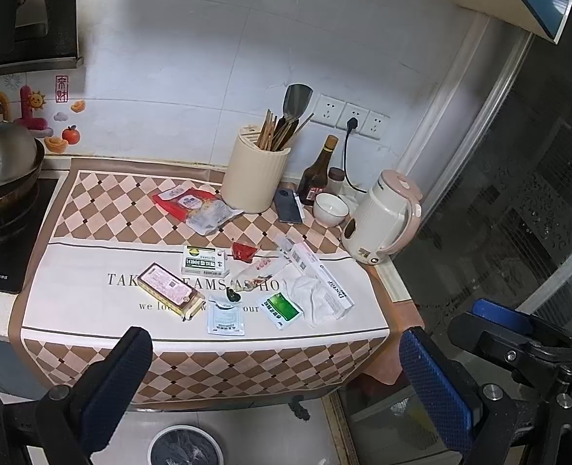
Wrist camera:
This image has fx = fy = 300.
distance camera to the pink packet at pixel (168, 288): 57.3 cm.
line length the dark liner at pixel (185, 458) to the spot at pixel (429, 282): 101.8 cm.
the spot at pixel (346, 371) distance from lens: 78.2 cm.
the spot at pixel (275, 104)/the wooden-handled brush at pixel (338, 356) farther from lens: Not found.
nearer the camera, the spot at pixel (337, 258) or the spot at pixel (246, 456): The spot at pixel (337, 258).
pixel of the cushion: Cushion not visible.
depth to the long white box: 75.2 cm.
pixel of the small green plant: Not in the image.
